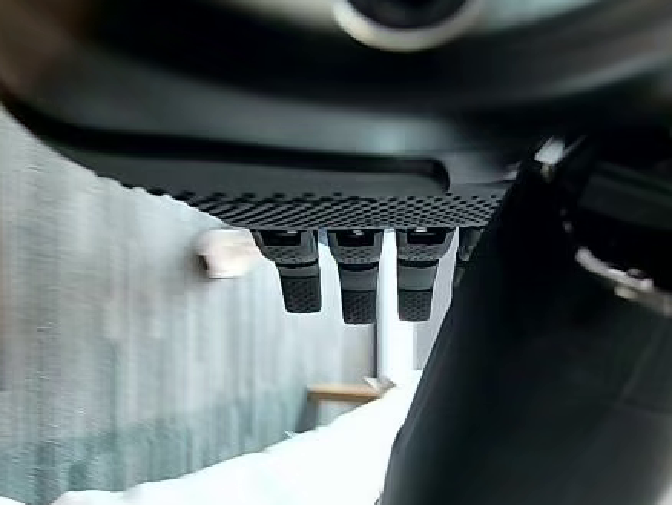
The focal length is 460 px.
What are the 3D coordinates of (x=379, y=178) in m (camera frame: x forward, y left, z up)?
(0.075, -0.007, 0.011)

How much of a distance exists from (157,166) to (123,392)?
885 mm

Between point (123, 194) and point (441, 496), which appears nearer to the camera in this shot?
point (441, 496)

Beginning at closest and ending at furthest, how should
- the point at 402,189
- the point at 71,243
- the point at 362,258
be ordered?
the point at 402,189
the point at 362,258
the point at 71,243

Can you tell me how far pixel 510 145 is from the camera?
0.061 meters

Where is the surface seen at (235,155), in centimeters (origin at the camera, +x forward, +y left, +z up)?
(7.0, 1.4, 1.3)

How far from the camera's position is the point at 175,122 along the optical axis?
6.5 centimetres

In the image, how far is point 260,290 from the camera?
1.254 meters

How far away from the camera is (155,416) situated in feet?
2.950

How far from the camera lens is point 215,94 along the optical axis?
6.1 centimetres

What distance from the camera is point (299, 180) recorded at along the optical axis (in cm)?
7.7

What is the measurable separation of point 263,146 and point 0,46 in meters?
0.030

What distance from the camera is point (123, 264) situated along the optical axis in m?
0.878

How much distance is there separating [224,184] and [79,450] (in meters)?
0.850

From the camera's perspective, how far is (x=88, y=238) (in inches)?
32.40

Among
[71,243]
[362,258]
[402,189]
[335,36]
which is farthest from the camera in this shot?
[71,243]

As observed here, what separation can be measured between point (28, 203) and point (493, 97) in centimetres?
83.6

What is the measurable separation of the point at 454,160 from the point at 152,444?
0.971m

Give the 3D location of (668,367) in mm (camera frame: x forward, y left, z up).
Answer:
(49, -38, -13)

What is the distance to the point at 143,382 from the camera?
34.77 inches

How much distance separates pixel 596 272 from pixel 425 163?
2.9 cm

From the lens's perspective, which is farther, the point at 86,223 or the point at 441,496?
the point at 86,223
